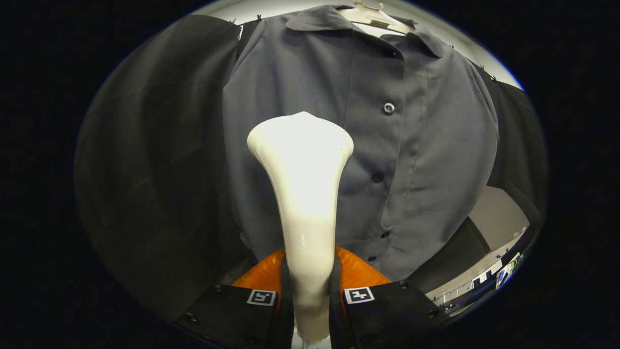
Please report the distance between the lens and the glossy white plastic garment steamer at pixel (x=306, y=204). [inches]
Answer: Estimated at 4.4 in.
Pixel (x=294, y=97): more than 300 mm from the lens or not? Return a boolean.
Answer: false
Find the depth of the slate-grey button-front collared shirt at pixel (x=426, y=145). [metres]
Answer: Roughly 0.215 m from the viewpoint.
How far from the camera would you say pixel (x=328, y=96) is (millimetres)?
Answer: 203 mm or so.
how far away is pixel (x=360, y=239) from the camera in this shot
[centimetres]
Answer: The depth is 26.1 cm.
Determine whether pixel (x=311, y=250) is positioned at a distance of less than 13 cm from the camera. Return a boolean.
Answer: true
